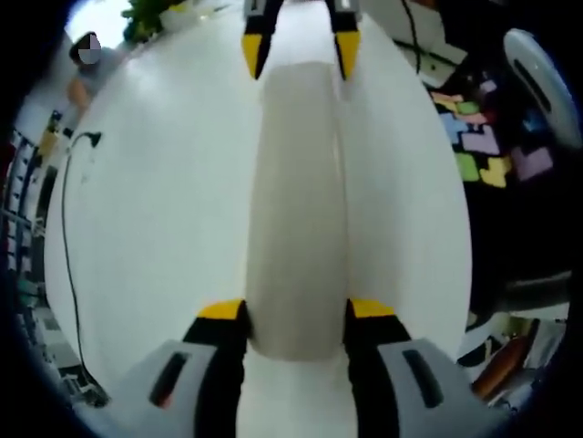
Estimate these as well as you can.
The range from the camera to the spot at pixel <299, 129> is 5 inches.
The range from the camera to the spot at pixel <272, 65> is 7 inches.
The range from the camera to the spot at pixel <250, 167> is 6 inches.
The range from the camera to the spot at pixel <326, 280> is 4 inches.
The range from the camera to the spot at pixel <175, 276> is 5 inches.
